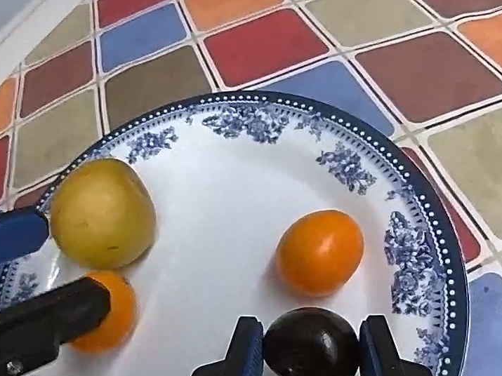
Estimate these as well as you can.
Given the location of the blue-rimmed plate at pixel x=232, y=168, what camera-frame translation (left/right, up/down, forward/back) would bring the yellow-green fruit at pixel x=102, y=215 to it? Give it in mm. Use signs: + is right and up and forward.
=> +44, +23, +50
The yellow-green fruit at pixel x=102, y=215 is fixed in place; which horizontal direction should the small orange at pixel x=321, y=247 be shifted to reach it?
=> left
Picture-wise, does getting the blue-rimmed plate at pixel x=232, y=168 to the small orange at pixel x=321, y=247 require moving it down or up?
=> down
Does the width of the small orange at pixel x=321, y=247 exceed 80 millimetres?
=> no
